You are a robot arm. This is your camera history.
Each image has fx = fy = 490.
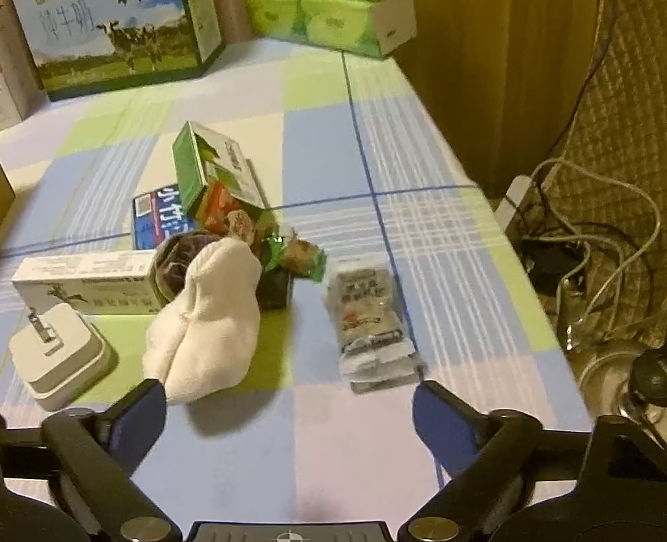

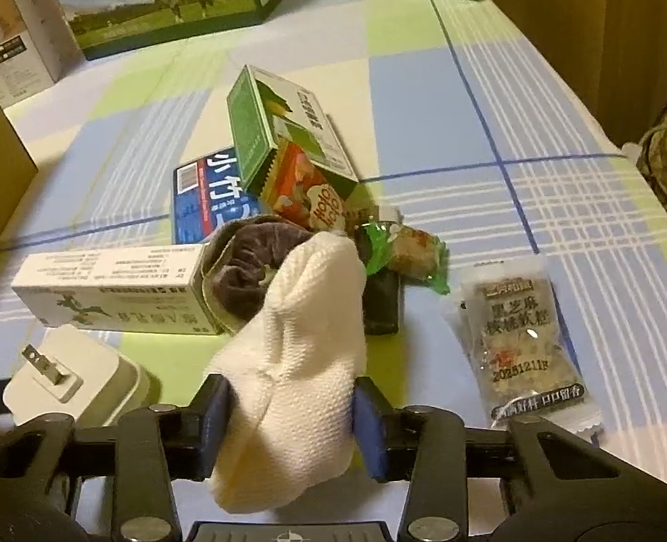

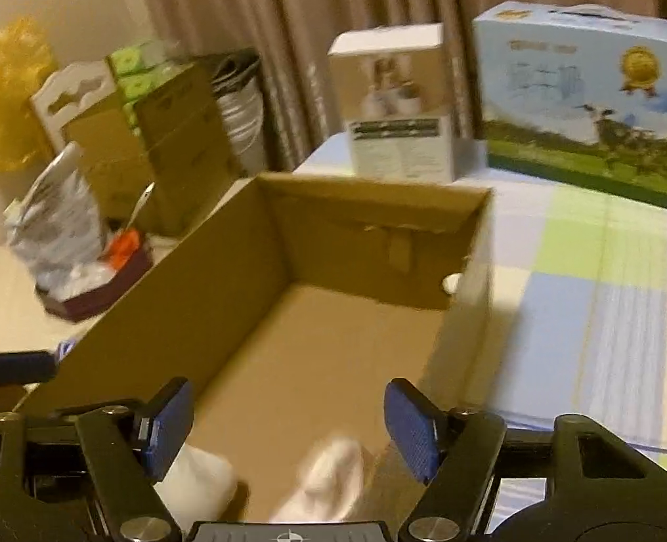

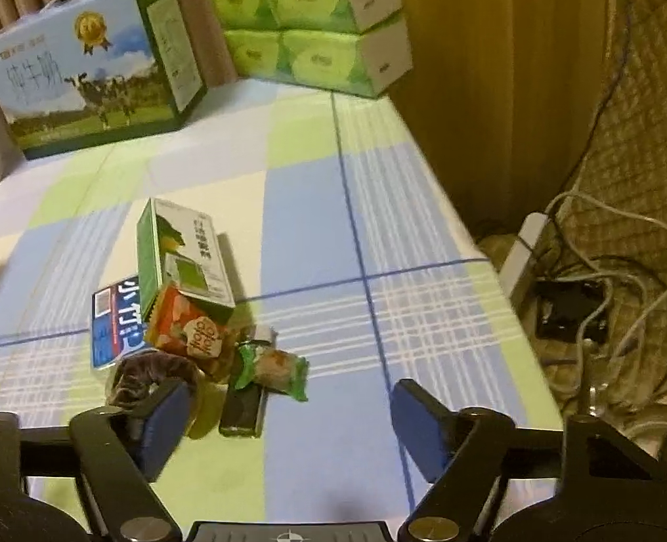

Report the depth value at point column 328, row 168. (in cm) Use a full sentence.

The picture puts point column 328, row 168 at a depth of 46.6 centimetres.

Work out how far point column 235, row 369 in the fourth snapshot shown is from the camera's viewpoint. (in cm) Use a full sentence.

From the lens, point column 235, row 369 in the fourth snapshot shown is about 29.7 centimetres away.

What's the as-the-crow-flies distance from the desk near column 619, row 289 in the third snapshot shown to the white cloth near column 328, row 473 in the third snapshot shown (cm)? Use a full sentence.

The segment joining the desk near column 619, row 289 in the third snapshot shown and the white cloth near column 328, row 473 in the third snapshot shown has a length of 32.9 centimetres.

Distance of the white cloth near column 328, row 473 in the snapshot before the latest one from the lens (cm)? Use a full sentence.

In camera coordinates, the white cloth near column 328, row 473 in the snapshot before the latest one has a depth of 26.0 centimetres.

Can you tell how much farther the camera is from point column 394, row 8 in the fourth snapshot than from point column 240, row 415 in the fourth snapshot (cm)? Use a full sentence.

The distance from the camera to point column 394, row 8 in the fourth snapshot exceeds that to point column 240, row 415 in the fourth snapshot by 25.3 centimetres.

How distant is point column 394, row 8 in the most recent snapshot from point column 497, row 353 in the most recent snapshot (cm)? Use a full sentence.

The vector from point column 497, row 353 in the most recent snapshot to point column 394, row 8 in the most recent snapshot has a length of 43.7 centimetres.

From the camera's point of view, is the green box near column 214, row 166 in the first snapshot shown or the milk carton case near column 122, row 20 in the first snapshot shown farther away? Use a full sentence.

Seen from the camera, of the milk carton case near column 122, row 20 in the first snapshot shown and the green box near column 214, row 166 in the first snapshot shown the further one is the milk carton case.

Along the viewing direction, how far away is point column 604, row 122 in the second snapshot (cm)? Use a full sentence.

The camera is separated from point column 604, row 122 in the second snapshot by 77.2 centimetres.

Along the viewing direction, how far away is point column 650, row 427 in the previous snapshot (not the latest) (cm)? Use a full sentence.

The distance between the lens and point column 650, row 427 in the previous snapshot (not the latest) is 29.9 centimetres.

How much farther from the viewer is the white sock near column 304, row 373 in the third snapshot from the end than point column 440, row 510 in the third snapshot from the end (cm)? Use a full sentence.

Compared with point column 440, row 510 in the third snapshot from the end, the white sock near column 304, row 373 in the third snapshot from the end is farther from the lens by 6.9 centimetres.

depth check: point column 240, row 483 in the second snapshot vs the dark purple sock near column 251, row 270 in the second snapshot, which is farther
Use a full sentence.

From the camera's viewpoint, the farther of point column 240, row 483 in the second snapshot and the dark purple sock near column 251, row 270 in the second snapshot is the dark purple sock near column 251, row 270 in the second snapshot.

